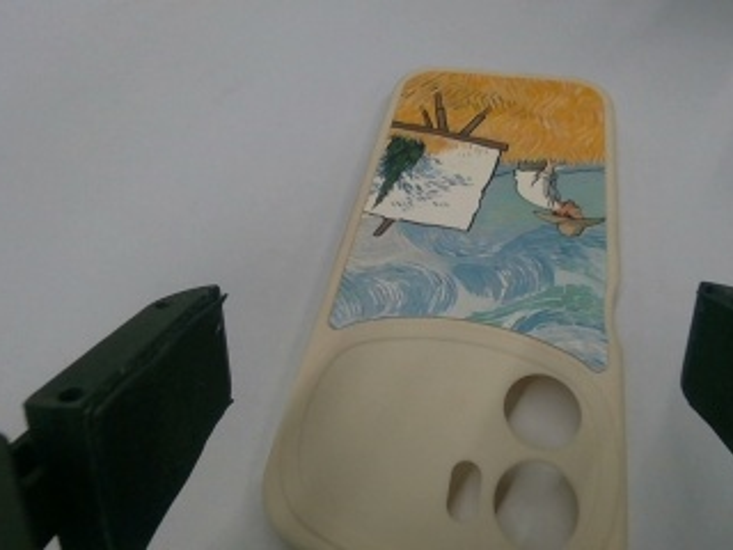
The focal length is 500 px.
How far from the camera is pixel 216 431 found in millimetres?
137

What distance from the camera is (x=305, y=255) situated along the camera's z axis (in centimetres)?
16.4

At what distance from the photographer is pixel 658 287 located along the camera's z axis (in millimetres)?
143

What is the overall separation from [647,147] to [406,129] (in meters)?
0.088

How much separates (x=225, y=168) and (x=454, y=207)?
90 millimetres

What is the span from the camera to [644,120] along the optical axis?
0.180 metres

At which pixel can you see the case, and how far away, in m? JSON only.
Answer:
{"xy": [477, 310], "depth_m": 0.134}

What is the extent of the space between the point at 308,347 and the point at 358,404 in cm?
2.2

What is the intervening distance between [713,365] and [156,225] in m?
0.168

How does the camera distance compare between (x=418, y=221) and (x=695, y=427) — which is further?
(x=418, y=221)

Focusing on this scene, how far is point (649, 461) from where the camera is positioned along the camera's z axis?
4.67 inches

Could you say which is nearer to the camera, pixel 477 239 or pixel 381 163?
pixel 477 239

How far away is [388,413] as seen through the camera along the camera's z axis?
0.122 m

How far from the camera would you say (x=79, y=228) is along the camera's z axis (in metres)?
0.183

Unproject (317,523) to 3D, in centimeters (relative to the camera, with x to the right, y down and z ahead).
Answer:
(-1.1, 5.5, 11.1)

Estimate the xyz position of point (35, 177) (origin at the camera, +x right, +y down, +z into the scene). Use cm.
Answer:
(-12.7, -3.8, 20.0)

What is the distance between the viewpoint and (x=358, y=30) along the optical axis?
0.752 feet

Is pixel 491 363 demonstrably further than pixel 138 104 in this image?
No
